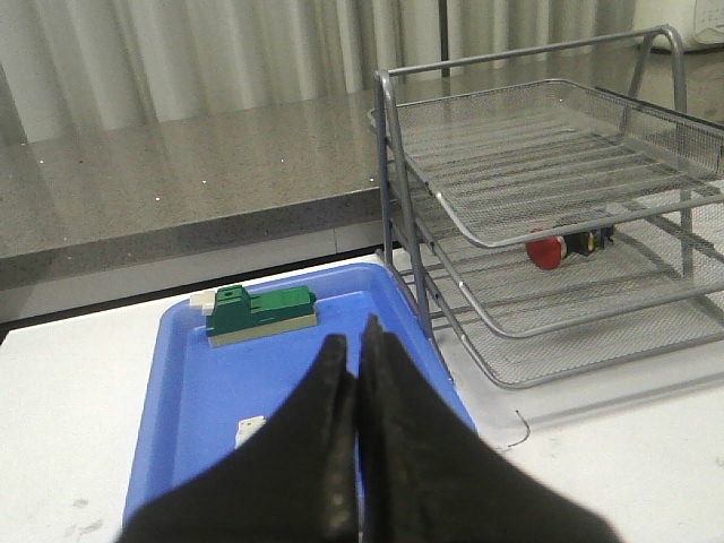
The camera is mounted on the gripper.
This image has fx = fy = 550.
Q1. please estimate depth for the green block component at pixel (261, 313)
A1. ~59.8cm

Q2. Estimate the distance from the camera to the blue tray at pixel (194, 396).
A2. ~53.3cm

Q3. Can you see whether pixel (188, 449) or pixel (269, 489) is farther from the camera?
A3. pixel (188, 449)

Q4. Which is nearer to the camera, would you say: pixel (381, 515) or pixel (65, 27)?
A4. pixel (381, 515)

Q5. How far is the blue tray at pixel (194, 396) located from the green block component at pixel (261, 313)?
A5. ~10.9cm

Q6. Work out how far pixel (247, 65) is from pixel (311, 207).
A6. ~60.2cm

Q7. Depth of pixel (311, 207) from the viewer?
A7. ~70.7cm

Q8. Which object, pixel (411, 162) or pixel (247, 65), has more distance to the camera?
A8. pixel (247, 65)

